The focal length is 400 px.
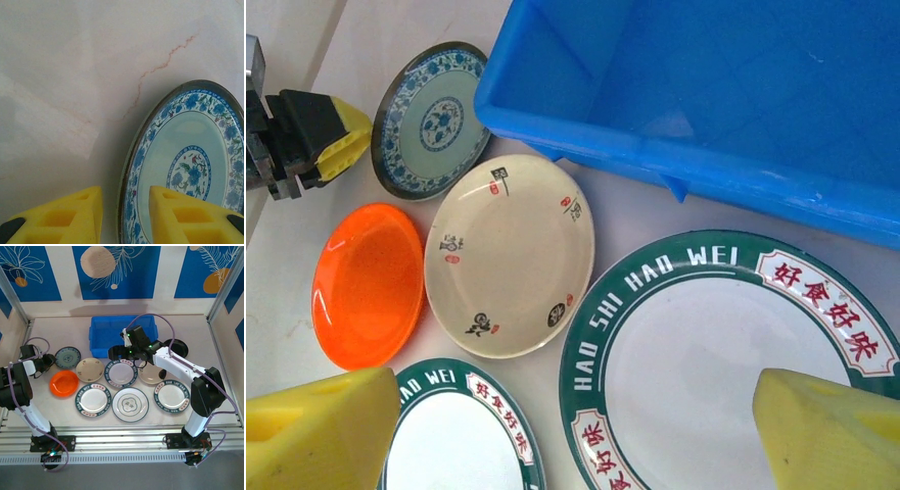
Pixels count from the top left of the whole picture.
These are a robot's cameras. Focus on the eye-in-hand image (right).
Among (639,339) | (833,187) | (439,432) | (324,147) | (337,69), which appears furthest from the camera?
(337,69)

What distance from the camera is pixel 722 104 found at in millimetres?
252

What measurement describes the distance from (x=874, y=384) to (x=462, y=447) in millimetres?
259

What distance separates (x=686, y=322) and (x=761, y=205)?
0.079 meters

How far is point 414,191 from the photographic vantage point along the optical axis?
35.9 centimetres

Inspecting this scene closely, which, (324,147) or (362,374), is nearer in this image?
(362,374)

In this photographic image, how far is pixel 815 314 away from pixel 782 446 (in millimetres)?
148

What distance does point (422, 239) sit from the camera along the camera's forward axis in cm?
35.3

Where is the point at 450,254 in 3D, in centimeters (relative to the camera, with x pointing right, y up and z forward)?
(-9.8, -0.8, 32.9)

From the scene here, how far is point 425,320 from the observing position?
335 mm

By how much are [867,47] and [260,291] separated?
60.1cm

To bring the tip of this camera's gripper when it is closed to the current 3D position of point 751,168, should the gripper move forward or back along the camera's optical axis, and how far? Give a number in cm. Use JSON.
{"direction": "forward", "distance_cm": 5.5}

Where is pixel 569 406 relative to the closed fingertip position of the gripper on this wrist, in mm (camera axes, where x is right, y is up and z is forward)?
(-2, -67, 155)

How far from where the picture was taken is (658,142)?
0.169m

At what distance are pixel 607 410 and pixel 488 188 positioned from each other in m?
0.187

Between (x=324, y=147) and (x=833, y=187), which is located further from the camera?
(x=324, y=147)

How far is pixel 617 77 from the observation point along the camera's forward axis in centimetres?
29.0

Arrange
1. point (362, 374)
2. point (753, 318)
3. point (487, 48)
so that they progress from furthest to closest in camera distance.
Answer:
point (487, 48)
point (753, 318)
point (362, 374)

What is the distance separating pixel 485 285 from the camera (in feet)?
1.022

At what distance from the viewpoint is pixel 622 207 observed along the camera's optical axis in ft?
0.900

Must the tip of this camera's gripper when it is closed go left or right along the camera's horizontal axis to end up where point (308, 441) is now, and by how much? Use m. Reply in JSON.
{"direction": "left", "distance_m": 0.044}

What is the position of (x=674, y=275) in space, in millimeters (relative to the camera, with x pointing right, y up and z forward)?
(62, -19, 242)

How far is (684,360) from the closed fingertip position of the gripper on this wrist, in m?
0.159

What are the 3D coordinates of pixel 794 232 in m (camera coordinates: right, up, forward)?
(0.125, 0.007, 0.224)

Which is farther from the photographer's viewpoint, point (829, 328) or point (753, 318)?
point (753, 318)

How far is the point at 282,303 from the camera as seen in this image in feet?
1.437

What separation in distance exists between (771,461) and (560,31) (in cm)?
24.0
